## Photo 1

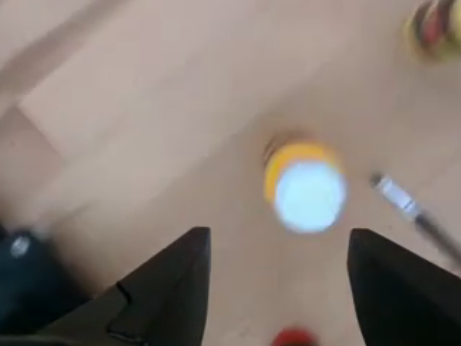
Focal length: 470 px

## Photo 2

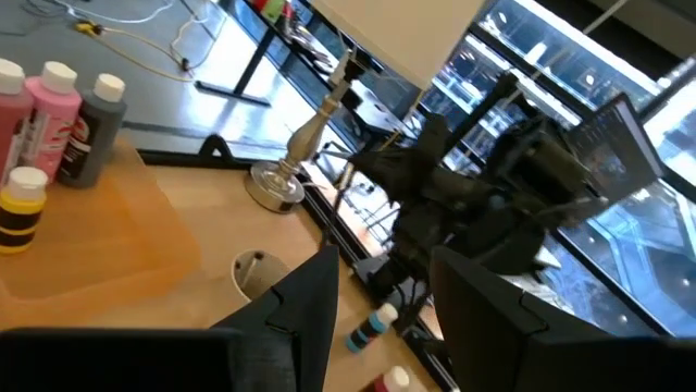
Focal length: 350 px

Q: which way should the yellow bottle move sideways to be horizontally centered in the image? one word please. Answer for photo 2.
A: Right.
